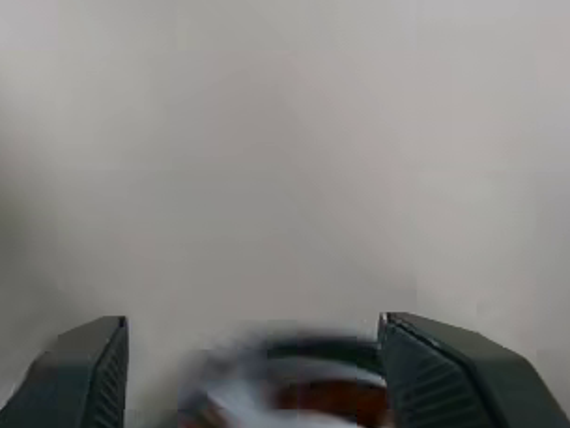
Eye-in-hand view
> Range to point 66,412? Reply in plain English.
It's roughly 6.9 cm from the lens.
> How much distance separates the camera from point 94,425? Reply in plain English.
Approximately 7.0 cm.
> distance from camera to point 402,369? Reply in plain English.
Roughly 9.4 cm from the viewpoint.
> What's the range from the camera to point 417,391? Reply in plain English.
It's 8.9 cm away.
> What's the range from the camera to point 425,395? Reply in plain English.
8.7 cm.
